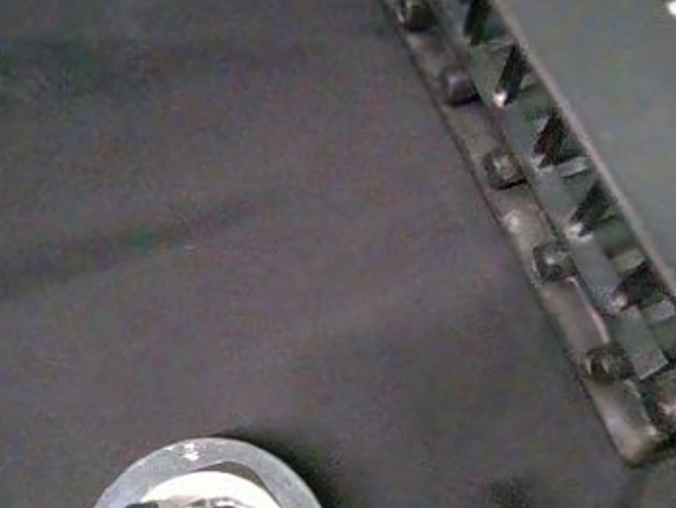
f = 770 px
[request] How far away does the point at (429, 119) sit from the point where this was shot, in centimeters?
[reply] Around 24.3 cm.
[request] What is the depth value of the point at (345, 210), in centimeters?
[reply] It's roughly 22.9 cm from the lens.
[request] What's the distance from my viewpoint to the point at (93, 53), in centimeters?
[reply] Its depth is about 25.3 cm.
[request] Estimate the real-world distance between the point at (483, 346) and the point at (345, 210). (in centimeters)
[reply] I'd say 5.6 cm.
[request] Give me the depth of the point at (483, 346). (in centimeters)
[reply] 21.1 cm.
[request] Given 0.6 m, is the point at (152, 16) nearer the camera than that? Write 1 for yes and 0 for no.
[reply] 1
